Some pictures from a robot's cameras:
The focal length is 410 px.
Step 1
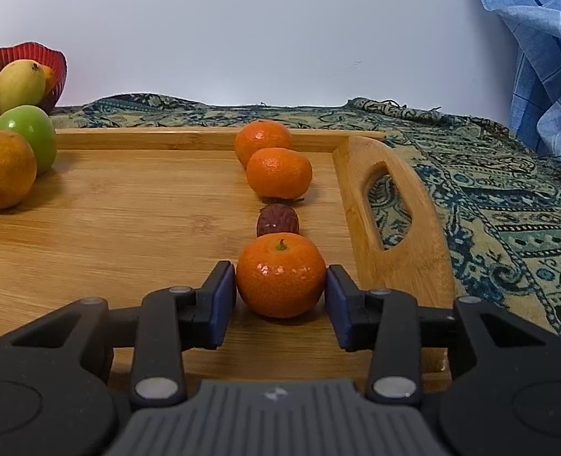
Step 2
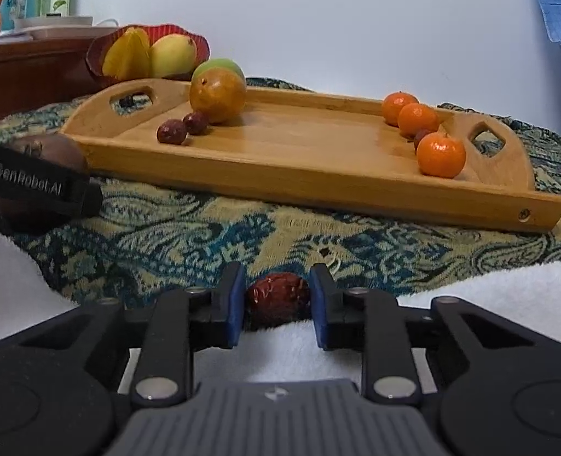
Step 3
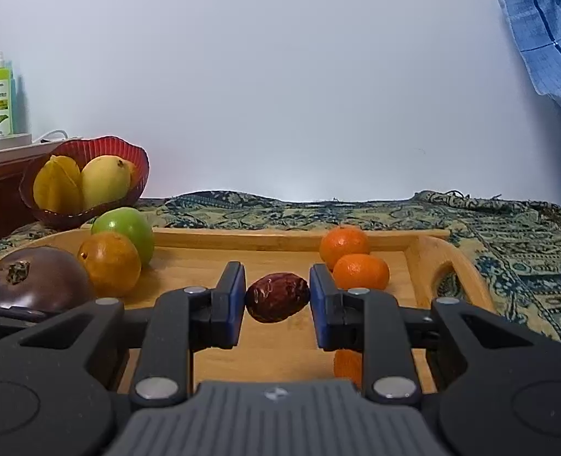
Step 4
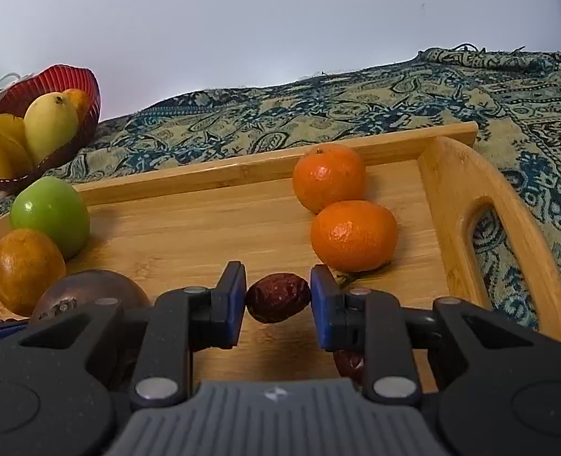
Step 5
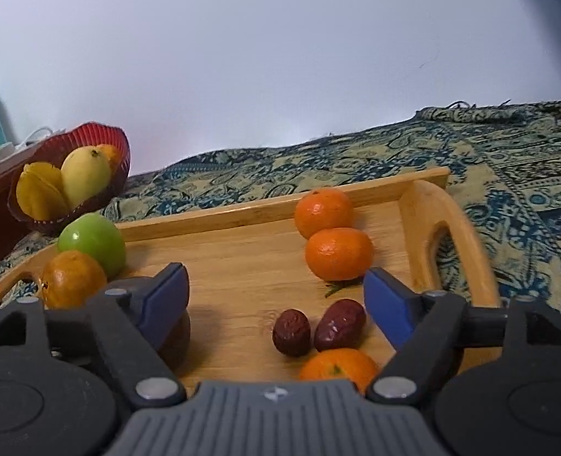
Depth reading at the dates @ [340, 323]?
19.4 cm.
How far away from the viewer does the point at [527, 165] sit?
32.2 cm.
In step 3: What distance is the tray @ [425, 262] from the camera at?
31.1 cm.
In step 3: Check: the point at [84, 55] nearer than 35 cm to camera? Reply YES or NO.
NO.
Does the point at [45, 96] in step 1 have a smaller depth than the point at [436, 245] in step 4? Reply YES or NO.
NO.
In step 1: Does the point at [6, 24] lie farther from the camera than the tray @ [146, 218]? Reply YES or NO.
YES.
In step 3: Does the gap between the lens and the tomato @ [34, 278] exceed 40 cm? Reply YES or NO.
NO.
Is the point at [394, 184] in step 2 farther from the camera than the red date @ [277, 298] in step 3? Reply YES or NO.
YES.
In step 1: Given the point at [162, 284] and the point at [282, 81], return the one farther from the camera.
The point at [282, 81].
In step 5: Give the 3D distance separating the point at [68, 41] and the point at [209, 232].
60.7 cm.
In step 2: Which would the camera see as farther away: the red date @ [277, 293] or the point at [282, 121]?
The point at [282, 121].
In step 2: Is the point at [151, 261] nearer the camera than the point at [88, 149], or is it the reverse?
The point at [151, 261].
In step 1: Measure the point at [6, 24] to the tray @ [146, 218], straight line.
72.2 cm.
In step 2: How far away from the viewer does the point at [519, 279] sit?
15.9 cm.
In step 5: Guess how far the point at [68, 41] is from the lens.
67.4 cm.
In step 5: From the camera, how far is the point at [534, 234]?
23.5 cm.
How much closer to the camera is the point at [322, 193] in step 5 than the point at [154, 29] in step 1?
34.6 cm.
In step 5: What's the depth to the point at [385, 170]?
39.5 cm.
